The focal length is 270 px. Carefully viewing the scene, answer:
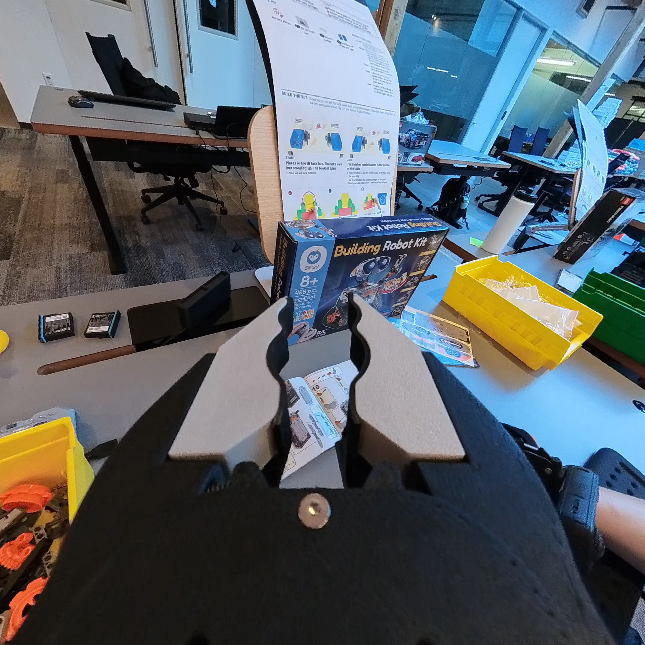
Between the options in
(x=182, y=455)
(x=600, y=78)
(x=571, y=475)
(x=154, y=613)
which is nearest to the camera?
(x=154, y=613)

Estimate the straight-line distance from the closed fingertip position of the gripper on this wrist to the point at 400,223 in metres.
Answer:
0.376

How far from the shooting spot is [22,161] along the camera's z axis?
2.408 meters

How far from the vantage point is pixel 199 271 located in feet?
5.741

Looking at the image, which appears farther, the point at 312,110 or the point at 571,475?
the point at 312,110

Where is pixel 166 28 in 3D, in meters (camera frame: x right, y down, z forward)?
(-1.719, -3.246, 2.987)

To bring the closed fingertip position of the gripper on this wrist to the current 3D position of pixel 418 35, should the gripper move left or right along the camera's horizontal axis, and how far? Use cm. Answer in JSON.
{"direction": "right", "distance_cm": 136.6}

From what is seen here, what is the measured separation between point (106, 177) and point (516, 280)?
3294mm

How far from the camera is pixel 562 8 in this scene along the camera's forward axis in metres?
4.616

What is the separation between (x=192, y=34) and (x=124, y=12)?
2.100 feet

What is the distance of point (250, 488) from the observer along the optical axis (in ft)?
0.186

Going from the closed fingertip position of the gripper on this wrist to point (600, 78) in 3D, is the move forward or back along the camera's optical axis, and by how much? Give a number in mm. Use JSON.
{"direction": "forward", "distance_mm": 4326}

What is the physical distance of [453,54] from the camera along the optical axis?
434.0cm

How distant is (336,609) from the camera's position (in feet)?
0.130

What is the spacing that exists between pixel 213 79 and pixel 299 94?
170.64 inches

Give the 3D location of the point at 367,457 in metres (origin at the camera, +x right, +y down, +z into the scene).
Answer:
(0.012, 0.036, 0.073)

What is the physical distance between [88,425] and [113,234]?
1.801 m

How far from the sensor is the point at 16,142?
2.646 m

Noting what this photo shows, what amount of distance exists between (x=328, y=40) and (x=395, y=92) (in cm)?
15.8

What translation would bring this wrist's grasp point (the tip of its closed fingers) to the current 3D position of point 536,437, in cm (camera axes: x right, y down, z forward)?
(37.7, 21.7, 32.3)

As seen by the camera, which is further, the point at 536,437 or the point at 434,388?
the point at 536,437

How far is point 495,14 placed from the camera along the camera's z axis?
13.930ft

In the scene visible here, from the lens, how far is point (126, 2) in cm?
275.8

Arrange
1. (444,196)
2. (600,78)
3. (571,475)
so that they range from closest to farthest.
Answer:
(571,475), (444,196), (600,78)

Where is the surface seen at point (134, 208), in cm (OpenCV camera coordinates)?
(-151.4, -92.0, 218.3)

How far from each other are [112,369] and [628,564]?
2.432 ft
